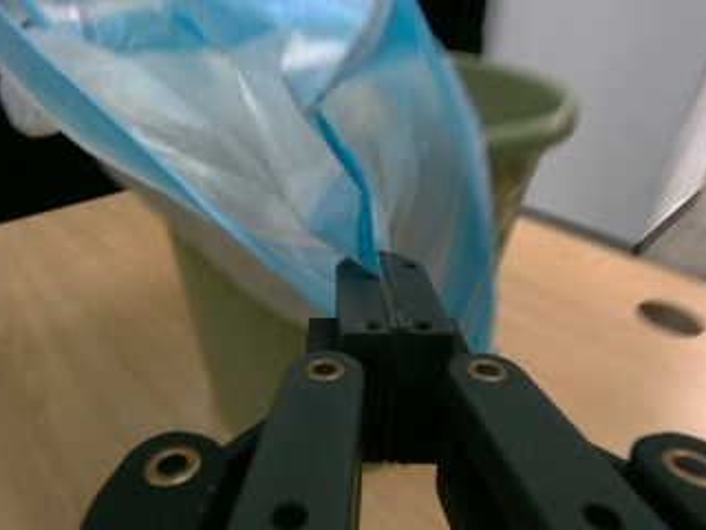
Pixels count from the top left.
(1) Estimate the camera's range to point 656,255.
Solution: Roughly 1.76 m from the viewpoint.
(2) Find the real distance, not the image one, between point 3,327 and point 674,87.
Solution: Around 1.78 m, point to point.
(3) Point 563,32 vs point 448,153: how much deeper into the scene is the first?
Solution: Approximately 1.48 m.
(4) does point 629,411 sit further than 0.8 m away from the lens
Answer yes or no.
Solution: No.
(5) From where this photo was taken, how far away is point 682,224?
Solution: I'd say 2.00 m.
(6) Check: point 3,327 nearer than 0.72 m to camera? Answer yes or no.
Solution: Yes.
